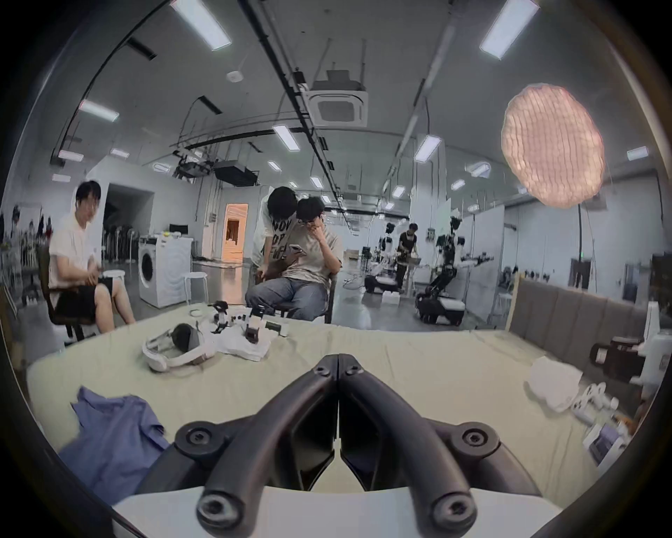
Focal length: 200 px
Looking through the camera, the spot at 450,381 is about 1.7 feet away.
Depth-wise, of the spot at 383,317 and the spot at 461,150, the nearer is the spot at 383,317.
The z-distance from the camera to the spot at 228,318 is 2.4 feet.
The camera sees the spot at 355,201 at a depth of 25.5 feet.
